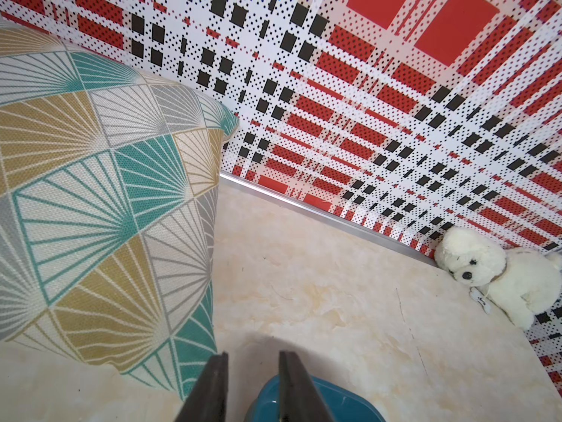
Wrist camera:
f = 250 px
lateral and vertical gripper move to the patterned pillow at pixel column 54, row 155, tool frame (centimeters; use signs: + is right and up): [-14.6, 4.5]
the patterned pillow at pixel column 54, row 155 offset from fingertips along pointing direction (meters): 0.126
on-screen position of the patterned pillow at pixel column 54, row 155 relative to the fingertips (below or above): above
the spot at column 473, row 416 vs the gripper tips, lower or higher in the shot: lower
